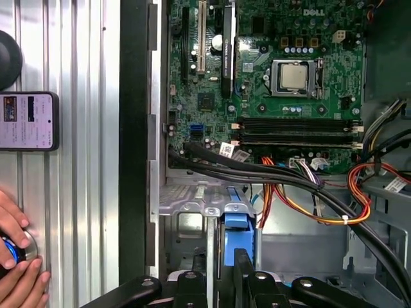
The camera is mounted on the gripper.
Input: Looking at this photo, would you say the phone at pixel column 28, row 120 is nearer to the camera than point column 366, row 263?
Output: No
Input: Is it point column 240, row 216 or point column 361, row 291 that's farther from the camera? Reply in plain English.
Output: Point column 361, row 291 is further away.
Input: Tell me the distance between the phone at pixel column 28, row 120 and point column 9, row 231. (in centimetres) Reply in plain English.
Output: ~14.9 centimetres
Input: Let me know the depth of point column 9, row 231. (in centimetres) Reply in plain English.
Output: That's 33.1 centimetres.
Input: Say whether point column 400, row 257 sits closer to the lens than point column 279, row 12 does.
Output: Yes
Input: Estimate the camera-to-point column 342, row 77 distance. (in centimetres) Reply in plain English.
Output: Around 32.0 centimetres.
